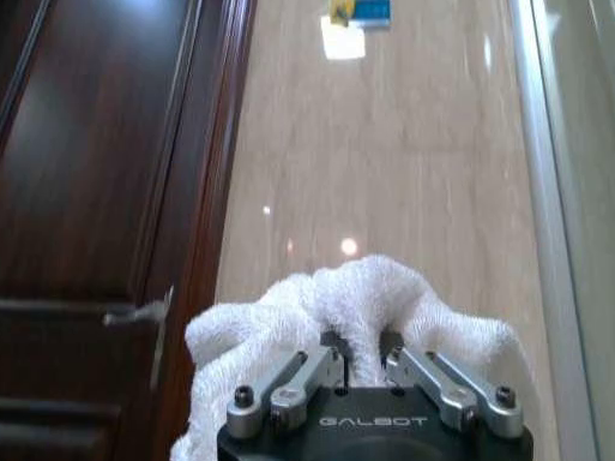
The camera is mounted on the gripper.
(1) Find the distance between the spot at pixel [48, 267] and the spot at pixel [61, 357]. Give it in inches. Just the number.
Solution: 6.2
(2) Note to self: check how much farther the spot at pixel [6, 126] is from the camera than the spot at pixel [366, 156]. Give it in inches. Just the number.
Solution: 8.3
(3) Does the spot at pixel [318, 119] fall at a range of less than 10 inches from the camera? Return a boolean.
Solution: False
(4) Depth-wise, which is further back, the spot at pixel [65, 185] or the spot at pixel [61, 357]?
Solution: spot at pixel [65, 185]
(5) how far apart the spot at pixel [318, 119] and the spot at pixel [351, 109]
Give it in inches. Just the number.
Solution: 2.8
(6) what is distance of the spot at pixel [48, 267] to the camera
Give it in inches. Just the number.
Solution: 33.3
(7) Say the depth of the spot at pixel [351, 109]. Give it in inches. Just the number.
Solution: 31.3
(8) distance the spot at pixel [6, 126] and the spot at pixel [366, 156]
Give it in inches. Just the number.
Solution: 33.7
